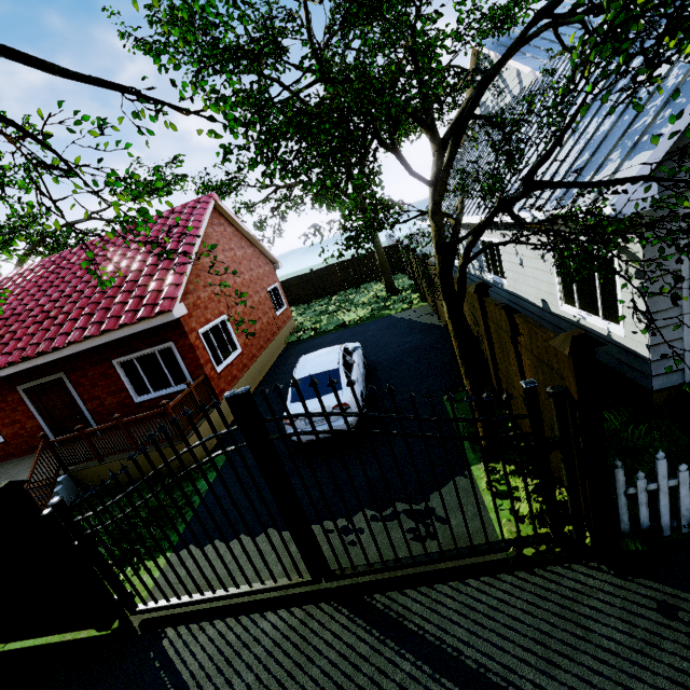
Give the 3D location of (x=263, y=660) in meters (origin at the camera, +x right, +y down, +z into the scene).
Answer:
(-0.94, 3.66, 4.00)

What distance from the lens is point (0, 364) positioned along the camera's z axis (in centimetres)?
949

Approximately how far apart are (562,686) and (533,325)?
3.42 metres

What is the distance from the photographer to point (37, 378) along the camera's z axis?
1030 centimetres

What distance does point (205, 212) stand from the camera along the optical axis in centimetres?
1191

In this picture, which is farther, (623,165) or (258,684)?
(623,165)

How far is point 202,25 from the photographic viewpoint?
5.70 metres

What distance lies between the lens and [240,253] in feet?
48.4

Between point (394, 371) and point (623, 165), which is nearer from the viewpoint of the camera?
point (623, 165)

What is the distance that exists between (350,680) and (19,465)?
40.3 feet

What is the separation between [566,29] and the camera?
38.9 feet

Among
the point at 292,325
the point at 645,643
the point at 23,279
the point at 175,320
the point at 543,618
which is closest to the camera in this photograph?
the point at 645,643

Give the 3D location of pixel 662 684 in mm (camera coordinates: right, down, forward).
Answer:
(2615, 2793, 2842)

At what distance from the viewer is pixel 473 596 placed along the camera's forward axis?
391cm

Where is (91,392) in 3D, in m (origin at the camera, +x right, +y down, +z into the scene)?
(-7.61, 1.44, 10.34)

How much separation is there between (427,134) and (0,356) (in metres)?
12.6

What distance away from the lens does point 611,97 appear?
5609 millimetres

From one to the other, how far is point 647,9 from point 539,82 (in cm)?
1140

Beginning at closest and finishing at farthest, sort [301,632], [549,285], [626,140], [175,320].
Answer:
[301,632] → [626,140] → [549,285] → [175,320]

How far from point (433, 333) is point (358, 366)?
158 inches

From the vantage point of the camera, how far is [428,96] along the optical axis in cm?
350

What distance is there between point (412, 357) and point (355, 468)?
15.8 ft

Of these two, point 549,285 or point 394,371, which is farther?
point 394,371
